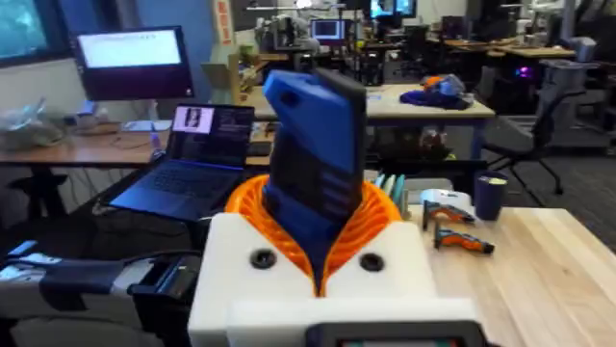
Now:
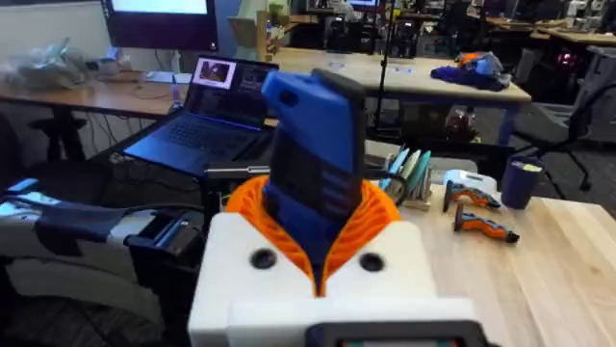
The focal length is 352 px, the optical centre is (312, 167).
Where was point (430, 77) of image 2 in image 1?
[399, 102]
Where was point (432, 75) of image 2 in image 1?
[401, 100]
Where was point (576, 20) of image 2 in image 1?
[526, 37]
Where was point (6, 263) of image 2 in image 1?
[10, 326]
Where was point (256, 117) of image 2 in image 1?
[237, 157]
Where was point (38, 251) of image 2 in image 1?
[43, 309]
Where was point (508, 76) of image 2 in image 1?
[471, 95]
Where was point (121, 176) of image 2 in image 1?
[106, 228]
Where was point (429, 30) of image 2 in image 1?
[394, 56]
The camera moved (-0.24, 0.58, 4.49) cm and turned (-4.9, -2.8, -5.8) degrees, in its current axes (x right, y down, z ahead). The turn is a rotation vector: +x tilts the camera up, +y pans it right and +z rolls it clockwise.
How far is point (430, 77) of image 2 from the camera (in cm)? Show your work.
Match in image 1: (399, 102)
Lens distortion: small
With the camera's turn undone = (399, 102) rotated by (4.9, 2.8, 5.8) degrees = (427, 80)
Disparity in x = 427 - 430 = -3 px, too small to triangulate
Estimated depth ≈ 248.3 cm
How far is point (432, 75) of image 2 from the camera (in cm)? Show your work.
Match in image 1: (401, 100)
Lens distortion: small
With the camera's turn undone = (401, 100) rotated by (4.9, 2.8, 5.8) degrees = (430, 78)
Disparity in y = 78 - 75 = 3 px, too small to triangulate
Estimated depth ≈ 246.6 cm
